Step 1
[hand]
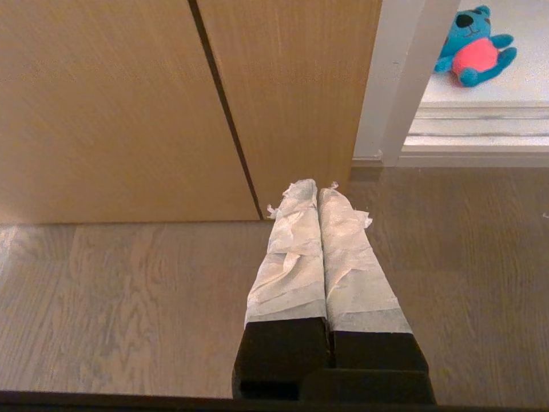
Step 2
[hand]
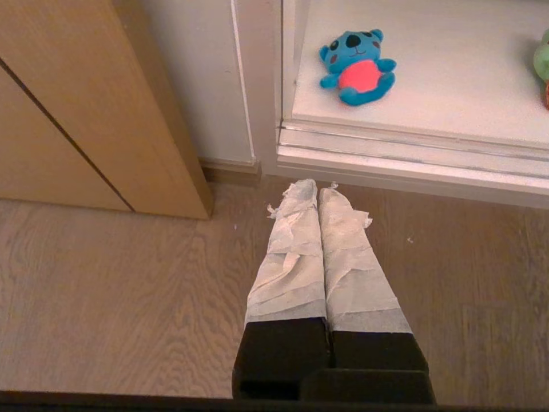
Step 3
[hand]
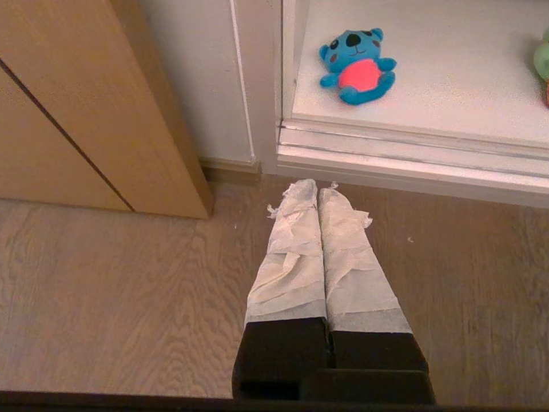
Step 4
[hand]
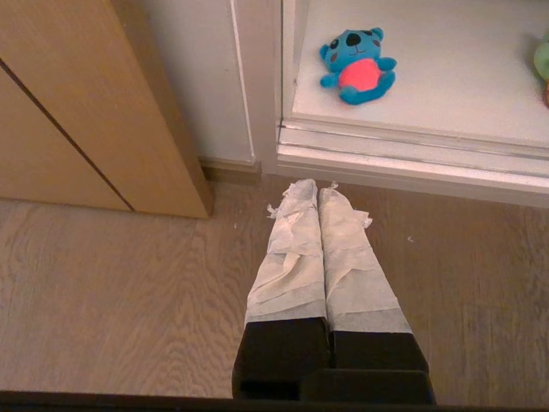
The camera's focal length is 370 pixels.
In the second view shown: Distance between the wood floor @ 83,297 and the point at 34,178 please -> From the wood floor @ 83,297 to the point at 34,178 it is 23.9 cm.
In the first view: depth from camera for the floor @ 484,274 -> The floor @ 484,274 has a depth from the camera of 69.5 cm.
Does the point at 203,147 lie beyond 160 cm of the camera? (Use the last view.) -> no
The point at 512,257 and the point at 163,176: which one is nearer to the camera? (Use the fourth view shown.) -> Between the point at 512,257 and the point at 163,176, the one that comes first in depth is the point at 163,176.
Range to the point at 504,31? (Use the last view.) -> The point at 504,31 lies at roughly 87.4 cm from the camera.
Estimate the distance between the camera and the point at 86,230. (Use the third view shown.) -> From the lens, the point at 86,230 is about 76.9 cm away.
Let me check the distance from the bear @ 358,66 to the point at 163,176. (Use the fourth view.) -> As the crow flies, the bear @ 358,66 to the point at 163,176 is 43.9 cm.
